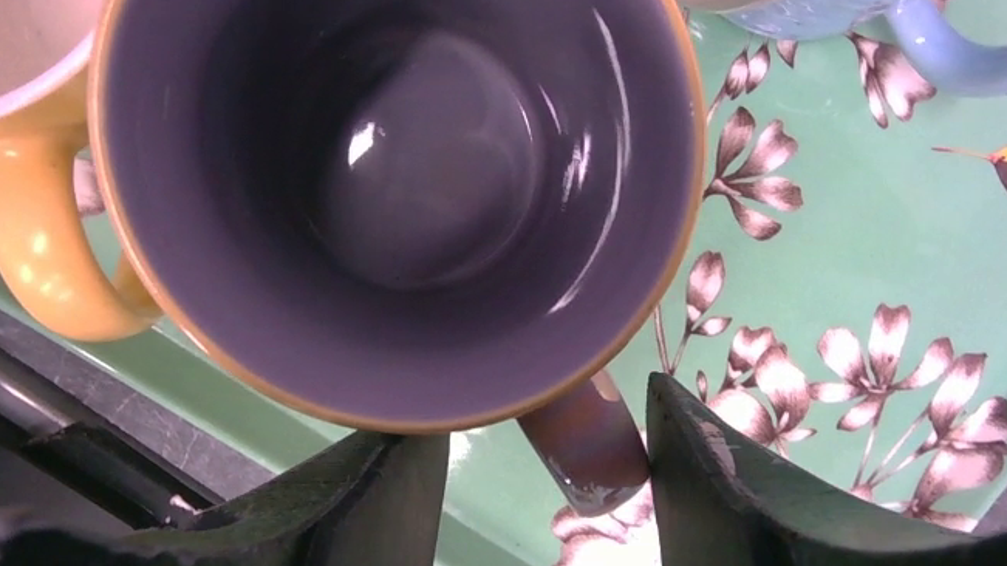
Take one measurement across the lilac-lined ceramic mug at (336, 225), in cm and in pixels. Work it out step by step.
Actual size: about 7.9 cm
Endpoints: (115, 225), (693, 225)
Size in pixels = 693 - 115 = 578 px
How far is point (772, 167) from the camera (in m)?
0.230
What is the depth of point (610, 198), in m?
0.105
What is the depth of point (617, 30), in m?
0.097
